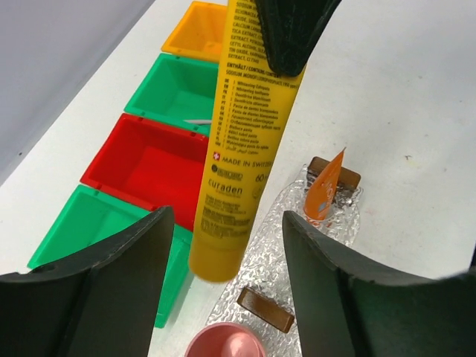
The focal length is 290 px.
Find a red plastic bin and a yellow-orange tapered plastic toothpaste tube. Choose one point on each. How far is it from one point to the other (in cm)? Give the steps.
Red plastic bin: pixel (147, 165), depth ≈ 48.0 cm
Yellow-orange tapered plastic toothpaste tube: pixel (253, 98), depth ≈ 11.3 cm
Offset in the image plane ≈ 15.2 cm
Depth offset = 48.0 - 11.3 = 36.7 cm
Total distance = √(offset in the image plane² + depth offset²) = √(15.2² + 36.7²) = 39.7 cm
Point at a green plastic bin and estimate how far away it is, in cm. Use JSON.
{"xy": [175, 93], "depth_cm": 51.9}
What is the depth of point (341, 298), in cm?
6.6
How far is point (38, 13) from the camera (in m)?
0.497
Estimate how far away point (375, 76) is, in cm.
47.6
